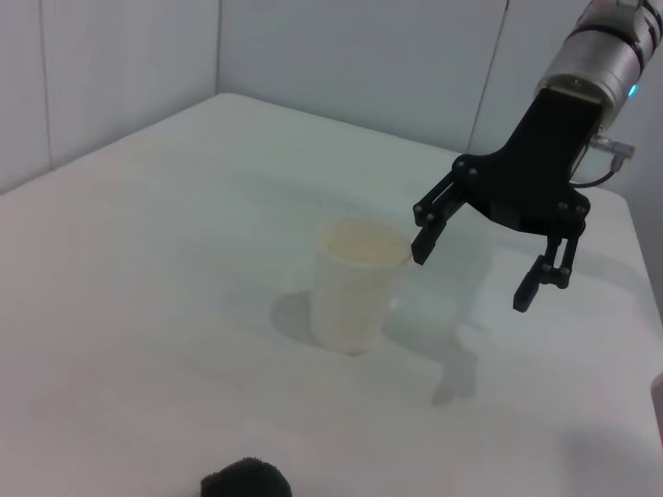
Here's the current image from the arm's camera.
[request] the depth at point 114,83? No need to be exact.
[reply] I'd estimate 0.69m.
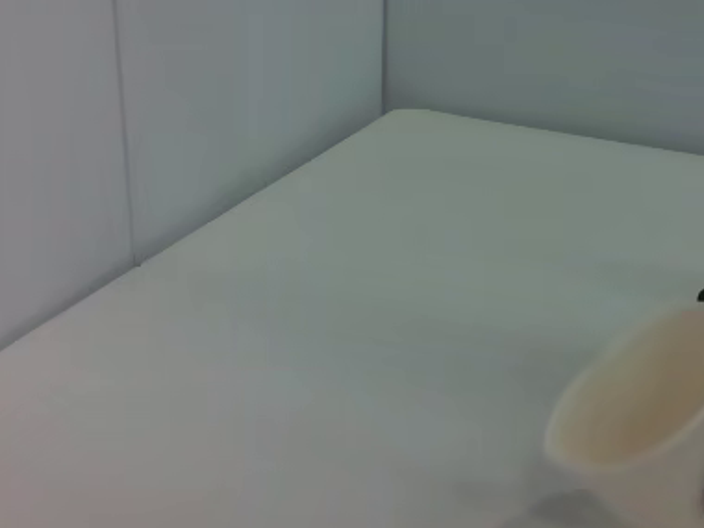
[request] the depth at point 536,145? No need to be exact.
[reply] I'd estimate 0.92m.
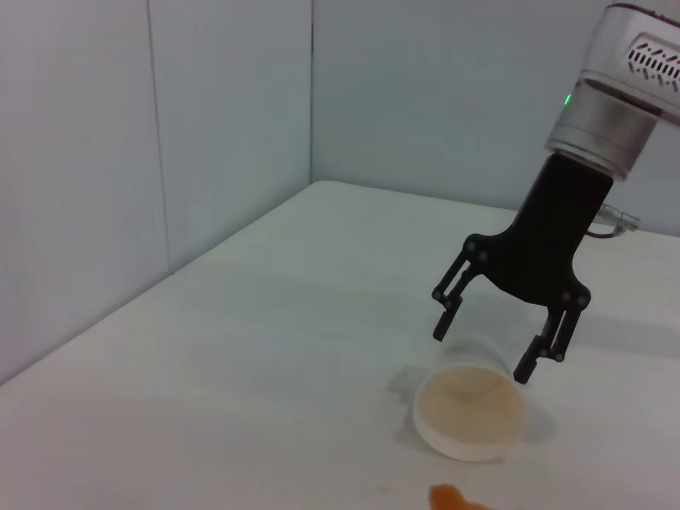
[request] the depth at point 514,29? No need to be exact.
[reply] I'd estimate 0.81m.
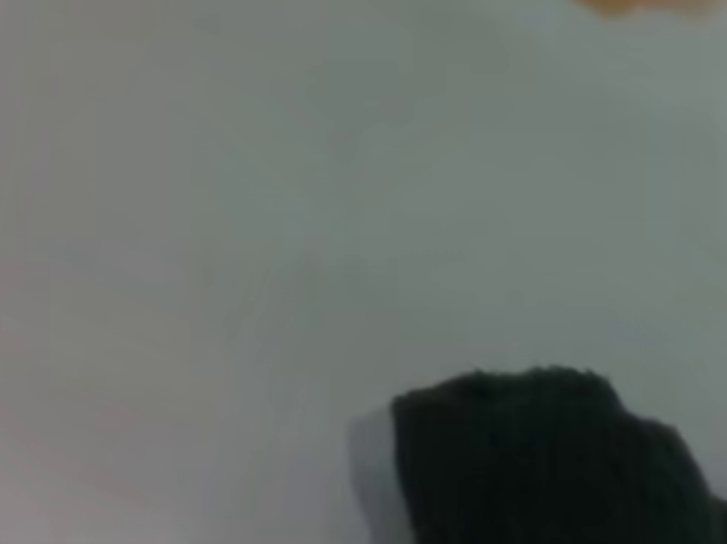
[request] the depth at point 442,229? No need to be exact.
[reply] I'd estimate 0.23m.
